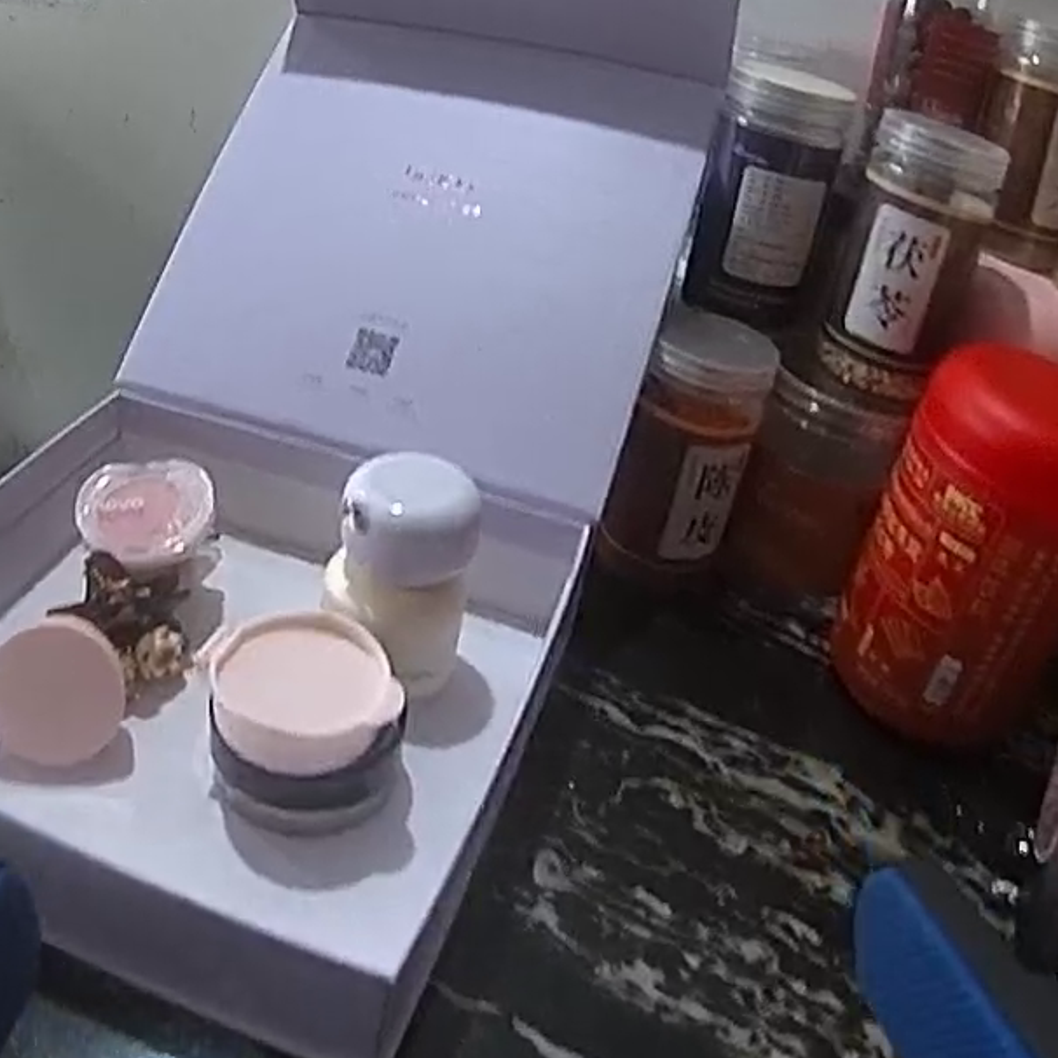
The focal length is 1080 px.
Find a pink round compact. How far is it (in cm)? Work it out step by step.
Location: (54, 690)
Endpoints: (33, 623), (79, 763)
Apparent size = √((79 − 33)² + (763 − 623)²) = 147 px
Actual size ≈ 5.1 cm
Depth = focal length × actual size / apparent size = 1080 × 5.1 / 147 = 37.5 cm
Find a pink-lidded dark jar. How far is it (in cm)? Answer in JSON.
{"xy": [304, 706], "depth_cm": 33.7}
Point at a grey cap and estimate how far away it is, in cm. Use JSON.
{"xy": [404, 547], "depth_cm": 37.2}
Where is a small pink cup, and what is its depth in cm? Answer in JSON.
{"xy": [149, 508], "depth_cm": 41.2}
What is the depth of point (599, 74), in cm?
47.4
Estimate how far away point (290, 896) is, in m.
0.336
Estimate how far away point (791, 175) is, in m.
0.432
